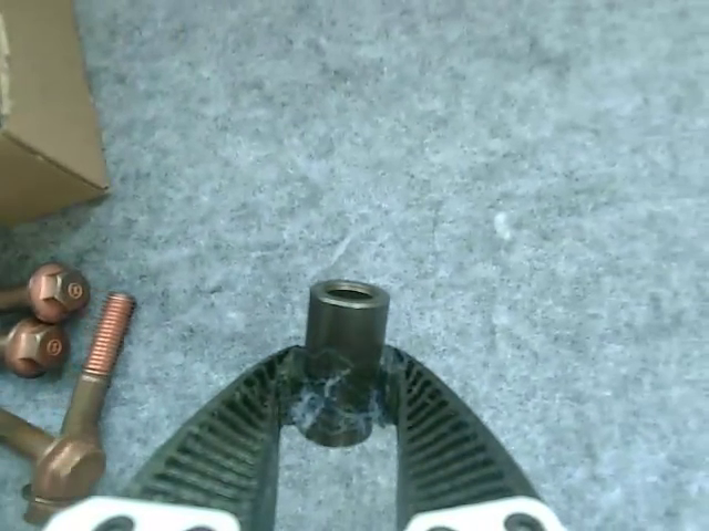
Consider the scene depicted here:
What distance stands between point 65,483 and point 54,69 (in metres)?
0.135

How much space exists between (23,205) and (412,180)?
0.135 m

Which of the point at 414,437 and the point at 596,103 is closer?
the point at 414,437

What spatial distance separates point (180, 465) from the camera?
84 millimetres

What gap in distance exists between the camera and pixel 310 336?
0.365ft

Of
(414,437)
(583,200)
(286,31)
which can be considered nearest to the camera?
(414,437)

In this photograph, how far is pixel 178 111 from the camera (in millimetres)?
187

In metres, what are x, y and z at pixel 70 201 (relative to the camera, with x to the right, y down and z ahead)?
(-0.107, -0.023, 0.181)

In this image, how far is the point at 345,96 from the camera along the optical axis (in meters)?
0.180

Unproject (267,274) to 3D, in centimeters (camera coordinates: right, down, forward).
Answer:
(-3.5, 0.3, 17.3)

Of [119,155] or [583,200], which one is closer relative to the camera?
[583,200]

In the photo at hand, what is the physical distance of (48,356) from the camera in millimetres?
166

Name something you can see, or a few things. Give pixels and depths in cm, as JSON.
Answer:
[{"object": "upright black sleeve", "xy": [346, 321], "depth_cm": 10.6}]

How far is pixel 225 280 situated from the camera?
0.174m

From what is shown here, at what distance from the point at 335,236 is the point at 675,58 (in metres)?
0.130

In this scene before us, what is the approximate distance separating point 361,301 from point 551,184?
9.3 centimetres

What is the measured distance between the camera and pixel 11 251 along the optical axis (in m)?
0.186

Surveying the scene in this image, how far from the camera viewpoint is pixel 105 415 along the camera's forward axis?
17.1cm
